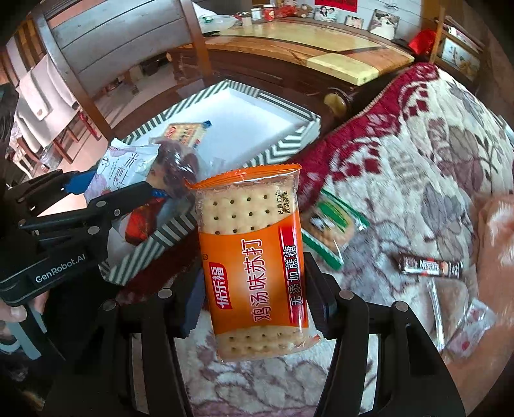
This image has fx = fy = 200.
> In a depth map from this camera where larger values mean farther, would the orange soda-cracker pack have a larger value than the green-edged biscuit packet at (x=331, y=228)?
no
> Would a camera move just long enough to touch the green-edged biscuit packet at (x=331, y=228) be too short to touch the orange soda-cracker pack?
no
